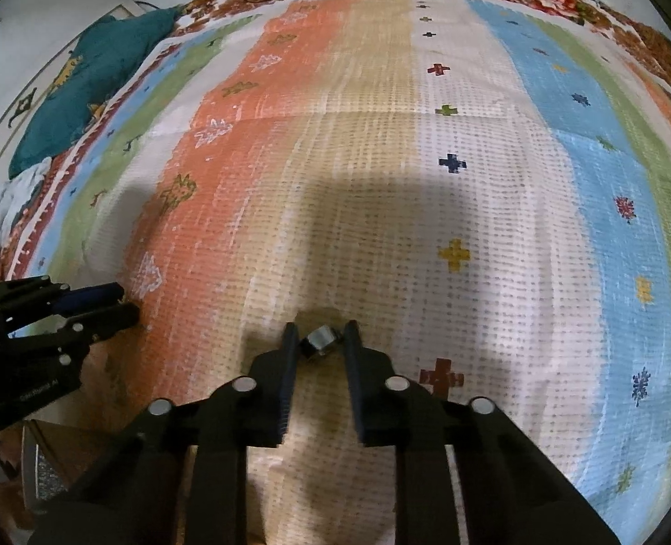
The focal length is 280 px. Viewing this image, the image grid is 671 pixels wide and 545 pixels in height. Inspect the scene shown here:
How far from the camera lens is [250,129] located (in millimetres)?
192

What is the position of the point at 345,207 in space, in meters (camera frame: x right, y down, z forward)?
(0.005, -0.035, 0.147)

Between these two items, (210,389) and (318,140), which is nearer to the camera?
(210,389)

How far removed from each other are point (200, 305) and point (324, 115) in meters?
0.154

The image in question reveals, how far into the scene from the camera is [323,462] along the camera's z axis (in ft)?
0.329

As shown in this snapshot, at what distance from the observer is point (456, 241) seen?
0.416 ft

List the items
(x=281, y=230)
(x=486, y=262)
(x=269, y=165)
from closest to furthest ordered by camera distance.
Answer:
(x=486, y=262)
(x=281, y=230)
(x=269, y=165)

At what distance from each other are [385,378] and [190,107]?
1.021 ft

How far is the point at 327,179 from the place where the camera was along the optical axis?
6.15 inches

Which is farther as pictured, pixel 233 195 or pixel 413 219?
pixel 233 195

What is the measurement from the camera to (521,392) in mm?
95

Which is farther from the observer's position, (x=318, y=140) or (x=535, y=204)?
(x=318, y=140)

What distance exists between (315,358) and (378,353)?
32 mm

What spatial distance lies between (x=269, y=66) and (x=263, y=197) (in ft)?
0.636

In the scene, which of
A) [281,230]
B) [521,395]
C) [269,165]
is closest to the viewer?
[521,395]

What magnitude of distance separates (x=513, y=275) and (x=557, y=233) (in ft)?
0.134

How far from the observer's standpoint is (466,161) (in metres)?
0.142

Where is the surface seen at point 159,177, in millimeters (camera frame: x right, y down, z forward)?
(-150, -81, 196)

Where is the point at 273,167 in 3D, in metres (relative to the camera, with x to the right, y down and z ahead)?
(-0.040, -0.068, 0.168)

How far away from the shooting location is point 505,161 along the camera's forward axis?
13.6 cm

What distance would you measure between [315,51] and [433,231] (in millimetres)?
249

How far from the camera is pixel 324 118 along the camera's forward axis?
0.179 m

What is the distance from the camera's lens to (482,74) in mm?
172
